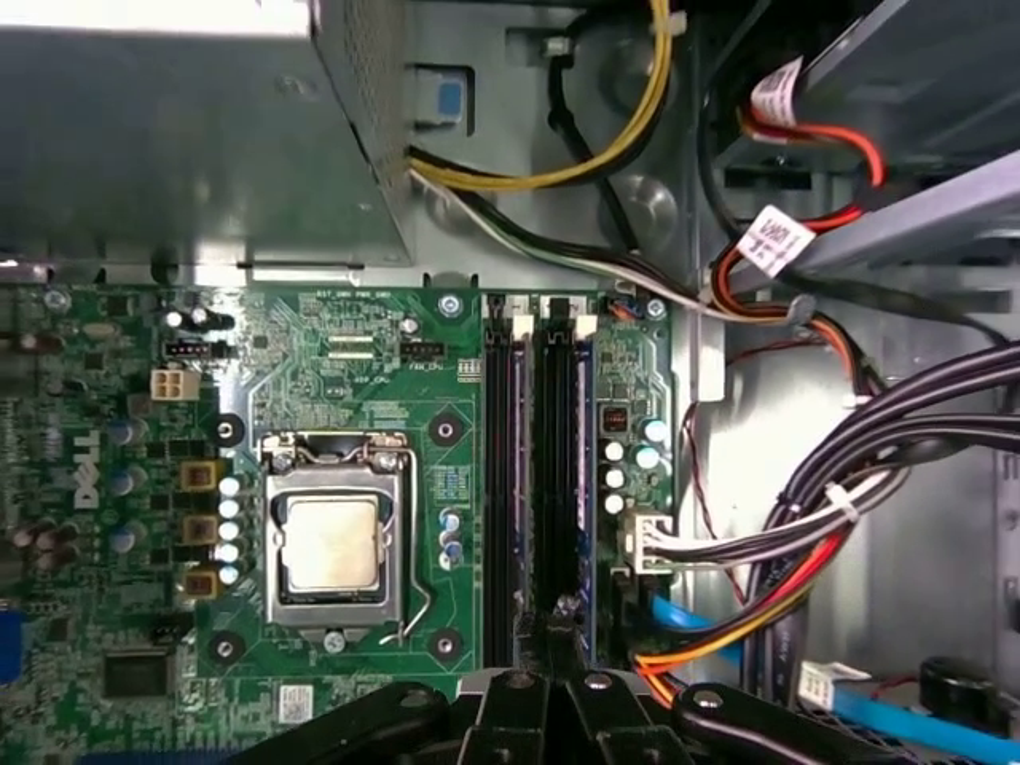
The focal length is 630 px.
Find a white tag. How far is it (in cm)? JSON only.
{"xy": [776, 239], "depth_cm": 15.3}
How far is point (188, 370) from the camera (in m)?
0.214
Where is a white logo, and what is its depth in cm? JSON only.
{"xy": [85, 480], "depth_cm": 21.3}
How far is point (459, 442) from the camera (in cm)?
22.2
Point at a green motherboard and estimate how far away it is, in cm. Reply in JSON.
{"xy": [359, 341], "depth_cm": 22.0}
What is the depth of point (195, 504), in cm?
21.5
